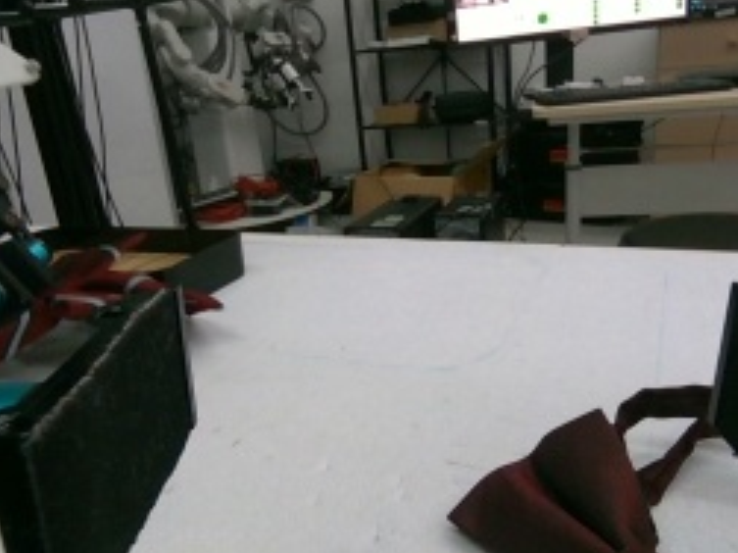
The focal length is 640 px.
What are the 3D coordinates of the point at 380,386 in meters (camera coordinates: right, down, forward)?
(0.005, 0.049, 0.284)

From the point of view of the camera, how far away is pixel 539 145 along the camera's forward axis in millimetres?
2802

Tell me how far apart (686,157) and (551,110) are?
1225mm

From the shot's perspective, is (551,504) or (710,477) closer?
(551,504)

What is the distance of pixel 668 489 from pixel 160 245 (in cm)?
40.5

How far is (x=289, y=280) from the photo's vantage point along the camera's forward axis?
0.438 meters

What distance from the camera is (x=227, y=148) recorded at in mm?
3105

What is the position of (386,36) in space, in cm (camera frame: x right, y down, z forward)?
(8.9, -118.7, 319.7)

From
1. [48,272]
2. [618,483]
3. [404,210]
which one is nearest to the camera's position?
[618,483]

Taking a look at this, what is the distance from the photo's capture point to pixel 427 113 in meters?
3.158

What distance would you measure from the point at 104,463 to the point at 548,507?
0.135m

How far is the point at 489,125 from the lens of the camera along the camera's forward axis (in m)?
3.047

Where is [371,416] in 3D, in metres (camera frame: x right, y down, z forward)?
(0.001, 0.057, 0.260)

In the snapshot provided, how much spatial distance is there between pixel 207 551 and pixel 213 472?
0.139 ft

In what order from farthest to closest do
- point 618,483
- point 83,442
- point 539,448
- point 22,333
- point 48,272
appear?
1. point 48,272
2. point 22,333
3. point 539,448
4. point 618,483
5. point 83,442

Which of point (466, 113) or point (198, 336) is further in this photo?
point (466, 113)

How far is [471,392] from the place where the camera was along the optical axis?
27.0cm

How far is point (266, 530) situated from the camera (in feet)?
0.660

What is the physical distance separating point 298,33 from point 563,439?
3.257 m

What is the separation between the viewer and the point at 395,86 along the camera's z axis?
11.079ft

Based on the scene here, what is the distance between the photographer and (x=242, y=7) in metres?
2.960

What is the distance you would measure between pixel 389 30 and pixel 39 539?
3342 mm

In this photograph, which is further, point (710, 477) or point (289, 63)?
point (289, 63)
